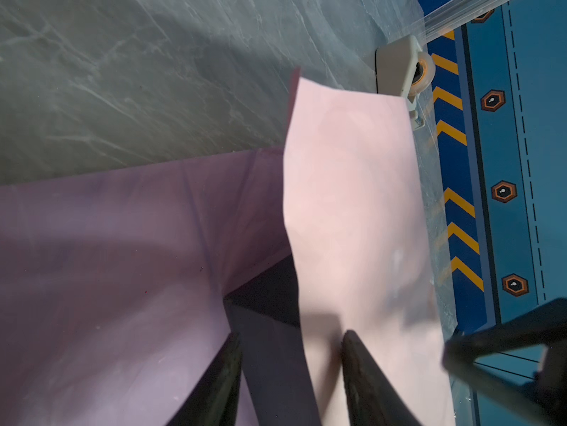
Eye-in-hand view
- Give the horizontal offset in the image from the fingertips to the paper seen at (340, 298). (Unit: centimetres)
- Should be 2.0 cm to the right.
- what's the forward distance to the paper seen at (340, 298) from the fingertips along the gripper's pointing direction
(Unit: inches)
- Close to 0.4 in.
